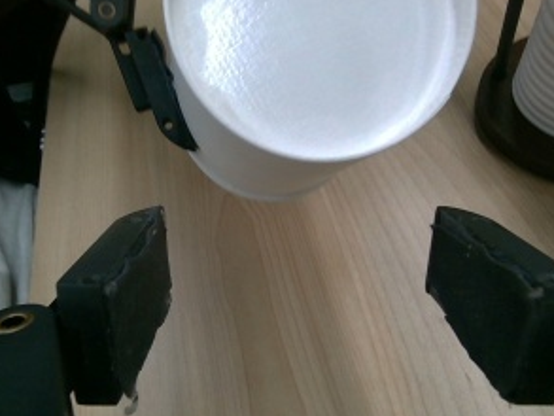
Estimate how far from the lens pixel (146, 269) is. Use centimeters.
8.0 centimeters, roughly.

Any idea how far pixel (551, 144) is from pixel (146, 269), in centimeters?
Estimated: 20.8 centimeters.

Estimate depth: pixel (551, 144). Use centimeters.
Somewhere near 20.5 centimeters.

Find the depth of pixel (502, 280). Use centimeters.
The depth is 7.2 centimeters.

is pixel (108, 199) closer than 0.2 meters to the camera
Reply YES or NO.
NO

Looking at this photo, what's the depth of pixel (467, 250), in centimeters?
The depth is 8.2 centimeters.

